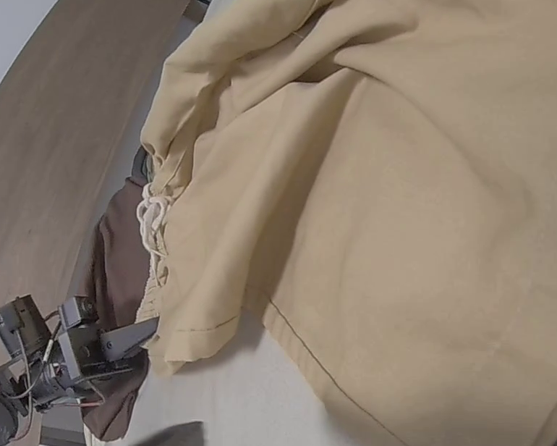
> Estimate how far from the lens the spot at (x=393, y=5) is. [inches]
approximately 5.7 in
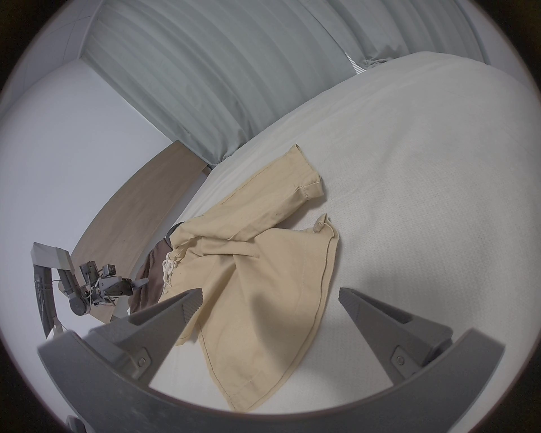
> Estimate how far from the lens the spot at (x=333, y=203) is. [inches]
approximately 6.1 in
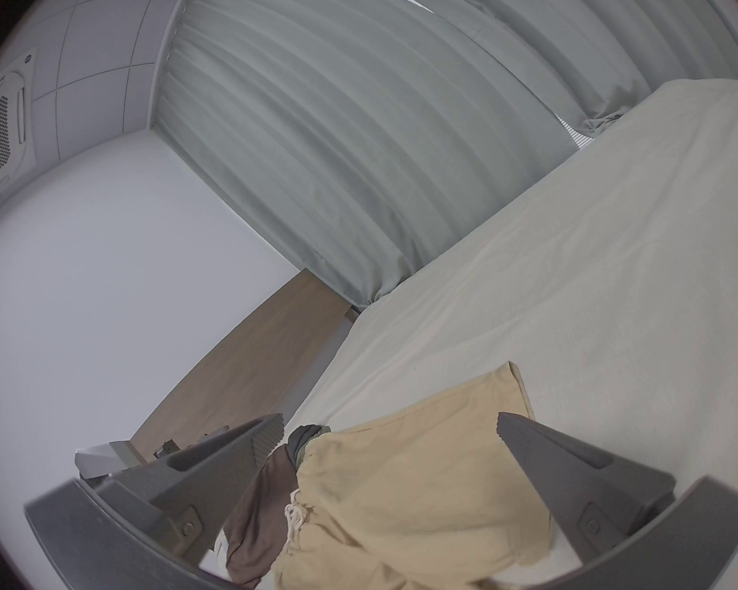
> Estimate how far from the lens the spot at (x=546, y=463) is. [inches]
approximately 1.9 in
